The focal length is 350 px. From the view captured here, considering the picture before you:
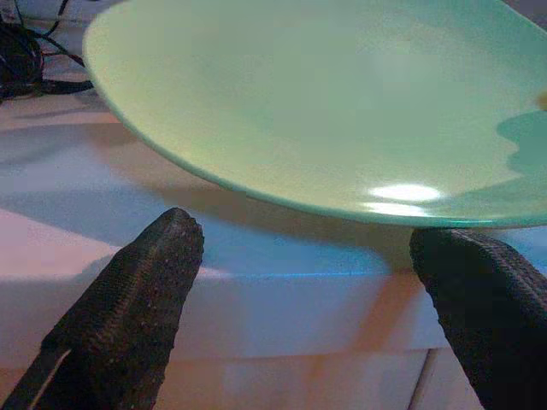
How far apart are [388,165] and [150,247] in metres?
0.084

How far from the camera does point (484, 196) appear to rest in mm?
106

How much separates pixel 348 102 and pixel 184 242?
0.335ft

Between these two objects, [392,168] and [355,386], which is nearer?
[392,168]

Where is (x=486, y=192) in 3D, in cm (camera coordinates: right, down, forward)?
(6.8, -0.5, 11.0)

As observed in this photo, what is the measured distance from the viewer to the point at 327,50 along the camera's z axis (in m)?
0.175

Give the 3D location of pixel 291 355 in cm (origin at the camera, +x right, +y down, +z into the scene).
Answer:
(0.6, 5.5, 12.9)

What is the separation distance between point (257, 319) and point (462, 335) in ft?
0.206

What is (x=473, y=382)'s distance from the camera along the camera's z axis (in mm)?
72

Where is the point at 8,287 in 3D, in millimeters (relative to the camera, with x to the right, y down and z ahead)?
(-82, 24, 104)

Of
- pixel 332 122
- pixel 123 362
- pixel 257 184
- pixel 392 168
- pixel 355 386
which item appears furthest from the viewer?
pixel 355 386

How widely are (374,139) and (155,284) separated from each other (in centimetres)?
10.3

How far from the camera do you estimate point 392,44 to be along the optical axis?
0.186 m

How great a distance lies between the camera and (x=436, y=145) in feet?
0.438

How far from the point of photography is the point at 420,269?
0.097m

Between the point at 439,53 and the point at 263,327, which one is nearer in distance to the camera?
the point at 263,327

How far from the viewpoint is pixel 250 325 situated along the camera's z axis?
117mm

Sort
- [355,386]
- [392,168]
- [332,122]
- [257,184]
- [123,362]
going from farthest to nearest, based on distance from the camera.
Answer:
1. [355,386]
2. [332,122]
3. [392,168]
4. [257,184]
5. [123,362]

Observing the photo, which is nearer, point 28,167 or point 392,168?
point 392,168

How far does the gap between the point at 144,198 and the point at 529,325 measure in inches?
5.34

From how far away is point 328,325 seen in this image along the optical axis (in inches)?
4.76

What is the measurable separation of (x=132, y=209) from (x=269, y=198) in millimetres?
73

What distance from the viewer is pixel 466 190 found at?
0.112 metres
